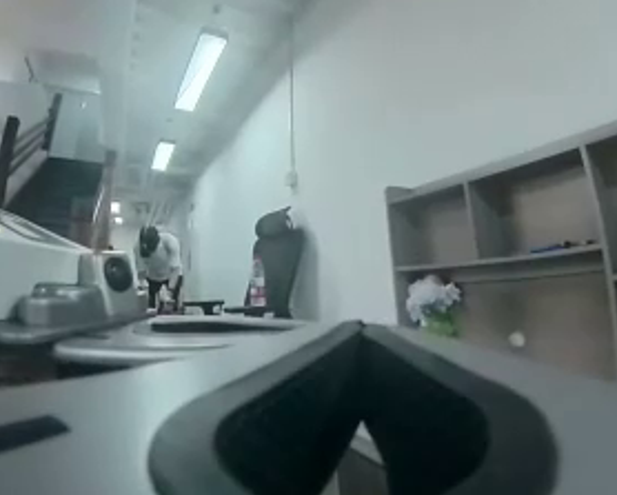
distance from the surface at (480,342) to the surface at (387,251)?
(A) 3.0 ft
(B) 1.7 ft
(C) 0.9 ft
B
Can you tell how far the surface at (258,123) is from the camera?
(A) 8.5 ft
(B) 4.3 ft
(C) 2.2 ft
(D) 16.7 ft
A
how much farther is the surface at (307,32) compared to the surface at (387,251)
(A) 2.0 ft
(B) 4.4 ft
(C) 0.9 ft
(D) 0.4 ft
A
